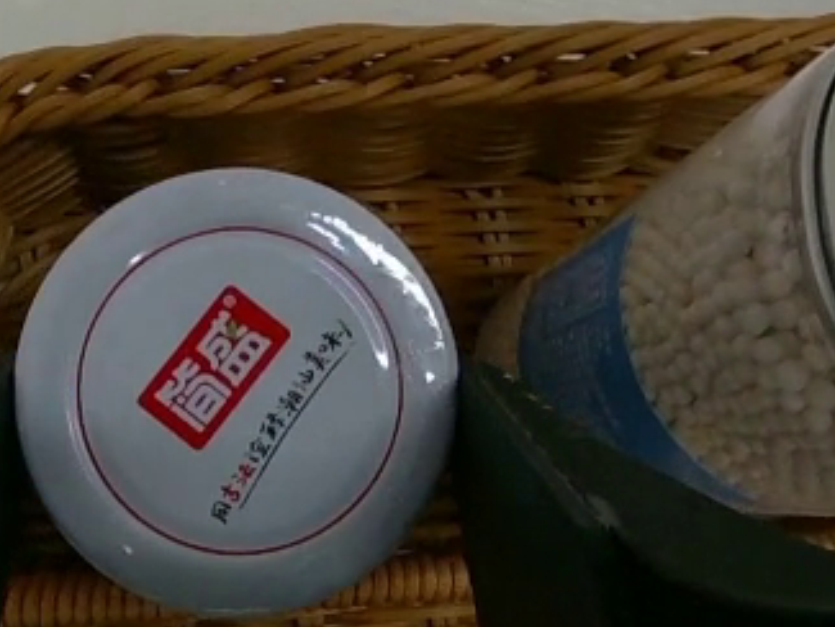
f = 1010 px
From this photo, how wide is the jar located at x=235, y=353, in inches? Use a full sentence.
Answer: Measured across, the jar located at x=235, y=353 comes to 2.3 inches.
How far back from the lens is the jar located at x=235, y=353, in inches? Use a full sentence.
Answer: The depth of the jar located at x=235, y=353 is 5.2 inches.
